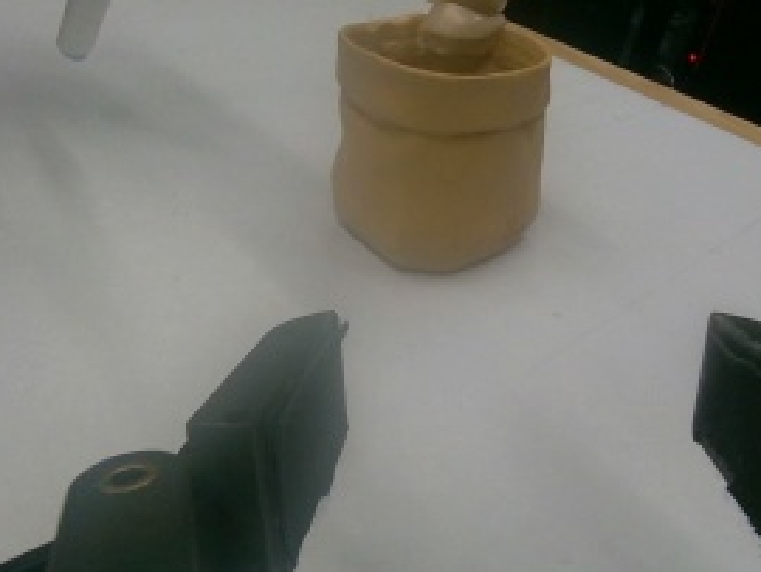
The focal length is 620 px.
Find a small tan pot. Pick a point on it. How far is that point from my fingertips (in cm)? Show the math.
Where the fingertips would meet: at (521, 373), depth ~ 11.2 cm
Small tan pot: at (441, 131), depth ~ 20.0 cm
Ahead = object depth - fingertip depth = 20.0 - 11.2 = 8.8 cm
Right of the fingertips ~ -1.9 cm
Down from the fingertips ~ -7.4 cm
Total distance = sqrt(ahead**2 + right**2 + down**2) = sqrt(8.8**2 + (-1.9)**2 + (-7.4)**2) = 11.7 cm
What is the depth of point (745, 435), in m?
0.087
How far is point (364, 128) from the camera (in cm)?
21.3
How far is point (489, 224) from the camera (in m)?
0.232
